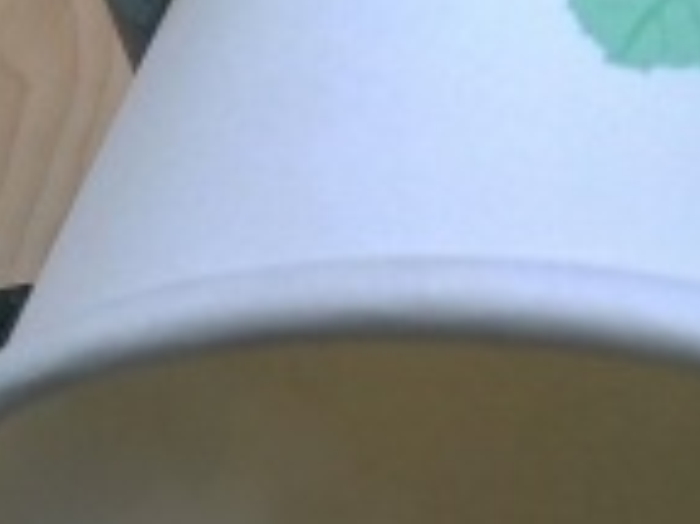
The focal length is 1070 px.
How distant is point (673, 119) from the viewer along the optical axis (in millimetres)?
56

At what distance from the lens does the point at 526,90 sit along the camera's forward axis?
0.06 meters

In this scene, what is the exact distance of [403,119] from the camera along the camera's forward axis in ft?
0.18

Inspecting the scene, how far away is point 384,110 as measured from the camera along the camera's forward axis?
0.06m

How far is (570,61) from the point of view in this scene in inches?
2.23

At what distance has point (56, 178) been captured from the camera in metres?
0.32

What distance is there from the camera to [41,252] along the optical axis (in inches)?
11.66

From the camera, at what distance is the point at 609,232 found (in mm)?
52

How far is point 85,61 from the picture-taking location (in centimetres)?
35.5
